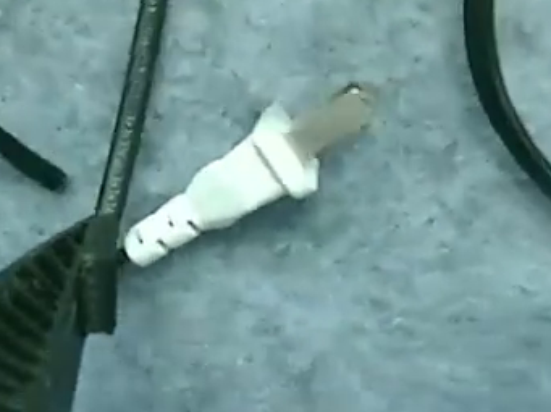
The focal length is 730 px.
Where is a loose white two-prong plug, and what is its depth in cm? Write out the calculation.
Pixel: (243, 180)
Edge pixels: (182, 245), (362, 87)
Size in the image = √((362 − 182)² + (245 − 87)²) = 240 px
Physical size ≈ 4.6 cm
Distance = focal length × physical size ÷ size in the image = 730 × 4.6 ÷ 240 = 14.0 cm
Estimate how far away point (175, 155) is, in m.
0.144
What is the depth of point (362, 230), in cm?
14.1
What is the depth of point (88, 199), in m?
0.147
